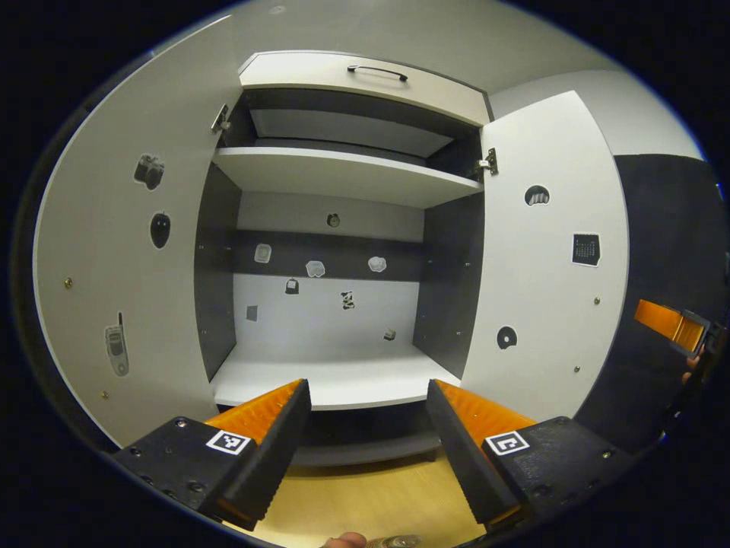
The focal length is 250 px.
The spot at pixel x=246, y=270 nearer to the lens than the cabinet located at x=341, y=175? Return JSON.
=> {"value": false}
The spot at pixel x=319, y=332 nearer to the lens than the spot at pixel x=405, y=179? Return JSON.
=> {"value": false}
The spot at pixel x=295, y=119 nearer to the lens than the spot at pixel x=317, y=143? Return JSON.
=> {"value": true}
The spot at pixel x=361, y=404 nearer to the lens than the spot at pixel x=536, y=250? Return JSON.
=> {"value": false}
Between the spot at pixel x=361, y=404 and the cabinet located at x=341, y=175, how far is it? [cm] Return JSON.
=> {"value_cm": 45.7}
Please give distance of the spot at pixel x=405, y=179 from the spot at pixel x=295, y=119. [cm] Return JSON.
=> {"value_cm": 29.2}
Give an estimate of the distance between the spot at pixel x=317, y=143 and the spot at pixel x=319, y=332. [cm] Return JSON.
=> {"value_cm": 55.6}
